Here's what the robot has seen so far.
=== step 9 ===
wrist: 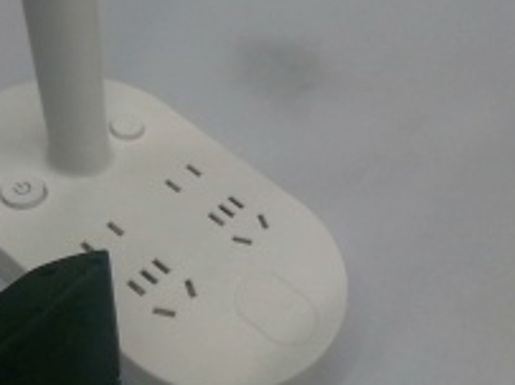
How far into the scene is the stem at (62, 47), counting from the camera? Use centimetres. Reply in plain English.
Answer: Along the camera's viewing axis, the stem at (62, 47) is 18.6 centimetres out.
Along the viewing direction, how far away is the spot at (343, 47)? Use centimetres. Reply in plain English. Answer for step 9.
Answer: Relative to the camera, the spot at (343, 47) sits at a depth of 37.2 centimetres.
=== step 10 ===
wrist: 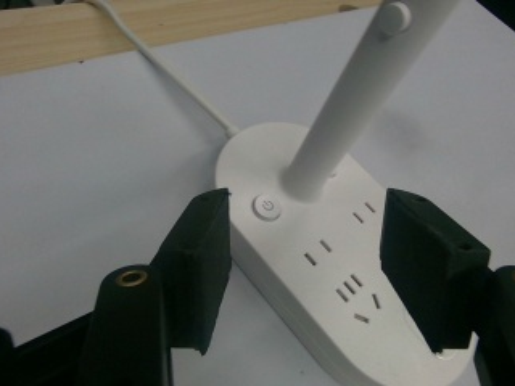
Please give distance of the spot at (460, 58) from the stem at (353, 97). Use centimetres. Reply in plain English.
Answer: The distance from the spot at (460, 58) to the stem at (353, 97) is 36.8 centimetres.
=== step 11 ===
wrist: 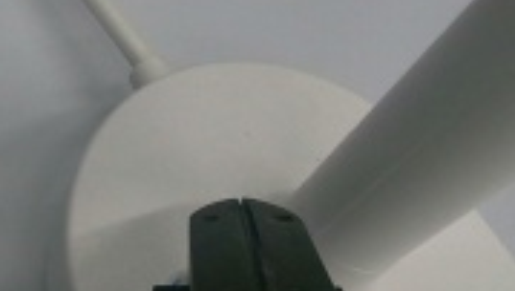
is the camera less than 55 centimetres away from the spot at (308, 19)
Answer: yes
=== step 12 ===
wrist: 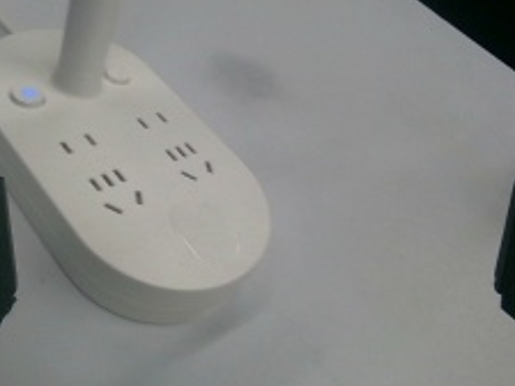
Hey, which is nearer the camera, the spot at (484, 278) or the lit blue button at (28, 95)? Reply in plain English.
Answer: Looking at the spot at (484, 278) and the lit blue button at (28, 95), the camera sits closer to the lit blue button at (28, 95).
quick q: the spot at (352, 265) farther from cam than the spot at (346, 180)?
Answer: no
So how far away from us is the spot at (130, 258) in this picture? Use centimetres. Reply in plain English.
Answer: Judging by eye, the spot at (130, 258) is 19.4 centimetres from the camera.
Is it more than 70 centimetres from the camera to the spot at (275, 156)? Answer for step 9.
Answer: no
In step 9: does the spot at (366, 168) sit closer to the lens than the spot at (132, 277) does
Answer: no
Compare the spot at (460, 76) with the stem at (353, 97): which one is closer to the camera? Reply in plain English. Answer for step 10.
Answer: Of the spot at (460, 76) and the stem at (353, 97), the camera is closer to the stem at (353, 97).
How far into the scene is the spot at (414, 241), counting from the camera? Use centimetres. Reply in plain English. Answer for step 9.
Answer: The camera depth at the spot at (414, 241) is 28.0 centimetres.
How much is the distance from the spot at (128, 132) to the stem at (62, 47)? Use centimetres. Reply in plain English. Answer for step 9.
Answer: The stem at (62, 47) lies at a distance from the spot at (128, 132) of about 6.5 centimetres.
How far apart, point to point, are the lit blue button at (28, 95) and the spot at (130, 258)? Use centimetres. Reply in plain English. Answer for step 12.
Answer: The distance separating the lit blue button at (28, 95) and the spot at (130, 258) is roughly 9.6 centimetres.
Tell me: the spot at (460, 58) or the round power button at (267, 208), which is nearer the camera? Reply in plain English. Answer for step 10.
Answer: When the spot at (460, 58) and the round power button at (267, 208) are compared by distance to the camera, the closer is the round power button at (267, 208).
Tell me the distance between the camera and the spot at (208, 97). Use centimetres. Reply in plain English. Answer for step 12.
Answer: Judging by eye, the spot at (208, 97) is 33.8 centimetres from the camera.
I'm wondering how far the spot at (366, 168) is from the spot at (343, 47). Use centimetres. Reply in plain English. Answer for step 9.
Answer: From the spot at (343, 47) to the spot at (366, 168) it is 10.6 centimetres.
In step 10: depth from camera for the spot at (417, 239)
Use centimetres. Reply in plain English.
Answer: The distance from the camera to the spot at (417, 239) is 8.2 centimetres.
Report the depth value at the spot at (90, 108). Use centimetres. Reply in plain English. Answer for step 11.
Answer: Relative to the camera, the spot at (90, 108) sits at a depth of 16.3 centimetres.
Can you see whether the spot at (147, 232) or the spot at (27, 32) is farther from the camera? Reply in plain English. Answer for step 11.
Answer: Given the spot at (147, 232) and the spot at (27, 32), the farther one from the lens is the spot at (27, 32).
